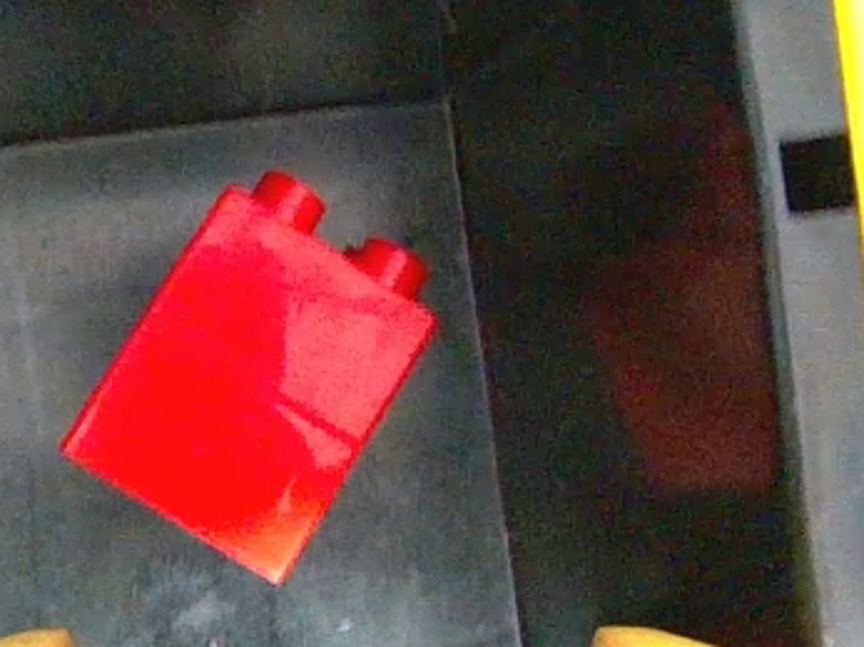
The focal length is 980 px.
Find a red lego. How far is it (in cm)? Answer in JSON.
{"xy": [235, 406], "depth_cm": 11.8}
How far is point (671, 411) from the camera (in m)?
0.103
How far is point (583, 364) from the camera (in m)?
0.122
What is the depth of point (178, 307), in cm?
11.8
